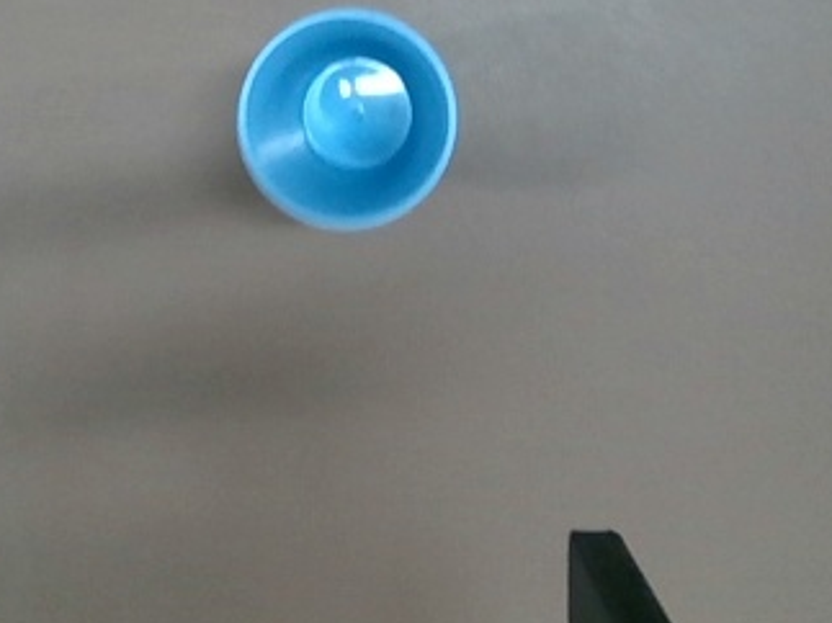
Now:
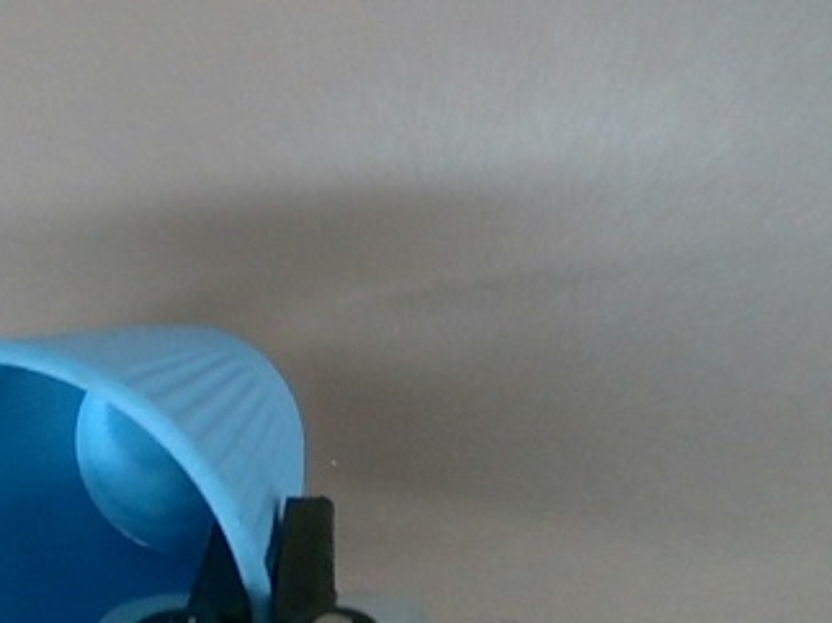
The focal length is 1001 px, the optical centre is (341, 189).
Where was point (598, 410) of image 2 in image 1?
[582, 50]
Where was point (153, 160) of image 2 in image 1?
out of view
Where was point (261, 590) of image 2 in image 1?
on the gripper
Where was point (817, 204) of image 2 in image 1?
out of view
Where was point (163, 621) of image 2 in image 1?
on the gripper
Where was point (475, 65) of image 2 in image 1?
out of view
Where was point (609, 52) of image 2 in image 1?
out of view
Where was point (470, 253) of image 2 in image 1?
out of view
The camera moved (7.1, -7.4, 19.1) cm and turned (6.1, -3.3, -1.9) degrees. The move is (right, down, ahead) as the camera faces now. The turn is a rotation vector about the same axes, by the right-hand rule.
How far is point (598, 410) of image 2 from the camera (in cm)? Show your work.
Match in image 1: (582, 50)
Lens distortion: small
Without the rotation = (582, 50) rotated by (-6.1, 3.3, 1.9) degrees = (644, 165)
Shift in y = 165 - 410 = -245 px
Pixels from centre = 165 - 189 = -24 px
Depth = (focal length · move down - pixels from centre · move ahead) / shift = (1001 · (-7.4) - (-24) · 19.1) / (-245) = (-7407.4 - (-458.4)) / (-245) = -6949 / (-245) = 28.4 cm
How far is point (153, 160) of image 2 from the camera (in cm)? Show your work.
Match in image 1: out of view, so can't triangulate
Depth by eye ≈ 29.8 cm
